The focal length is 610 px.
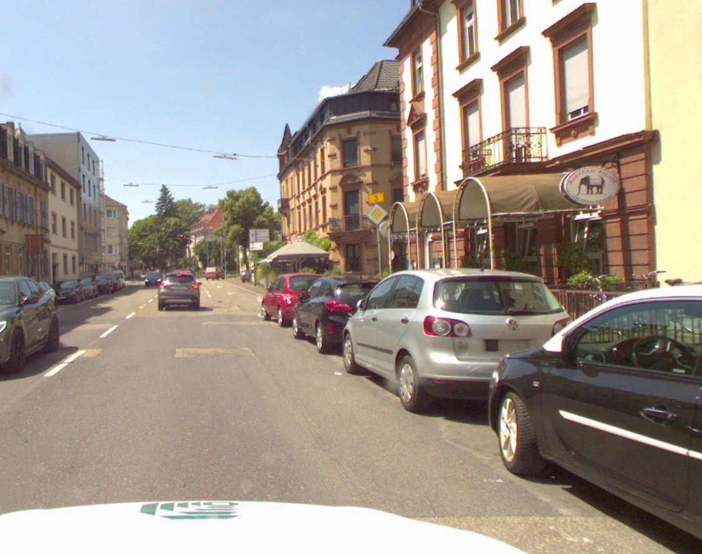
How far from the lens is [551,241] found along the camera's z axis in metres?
17.9

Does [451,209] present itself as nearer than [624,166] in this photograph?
No

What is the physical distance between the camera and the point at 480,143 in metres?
19.4

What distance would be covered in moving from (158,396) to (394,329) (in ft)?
9.68

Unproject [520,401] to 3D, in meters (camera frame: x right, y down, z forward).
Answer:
(1.17, 0.92, 5.12)

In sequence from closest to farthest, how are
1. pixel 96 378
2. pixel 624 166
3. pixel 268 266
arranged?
pixel 96 378 → pixel 624 166 → pixel 268 266

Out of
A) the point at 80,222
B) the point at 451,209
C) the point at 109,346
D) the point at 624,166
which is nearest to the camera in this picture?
the point at 109,346

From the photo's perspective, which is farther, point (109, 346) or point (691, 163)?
point (691, 163)

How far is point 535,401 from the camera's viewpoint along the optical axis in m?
4.72

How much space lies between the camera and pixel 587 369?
4.37m

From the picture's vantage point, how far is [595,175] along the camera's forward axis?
15.0m

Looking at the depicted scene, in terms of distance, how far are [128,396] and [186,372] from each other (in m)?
1.91

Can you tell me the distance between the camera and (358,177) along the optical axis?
40987mm

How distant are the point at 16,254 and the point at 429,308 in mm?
32768

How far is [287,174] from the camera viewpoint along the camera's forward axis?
6063cm

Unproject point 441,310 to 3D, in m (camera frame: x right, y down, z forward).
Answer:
(0.83, 0.34, 6.78)

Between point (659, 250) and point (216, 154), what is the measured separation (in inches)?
890

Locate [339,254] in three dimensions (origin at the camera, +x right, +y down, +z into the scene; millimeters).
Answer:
(-1220, -1464, 41802)

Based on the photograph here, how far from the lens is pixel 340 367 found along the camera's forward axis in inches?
395

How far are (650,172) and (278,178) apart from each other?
5334 cm

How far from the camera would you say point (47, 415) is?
5.98m

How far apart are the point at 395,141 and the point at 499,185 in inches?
1068

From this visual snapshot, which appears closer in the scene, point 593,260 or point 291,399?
point 291,399
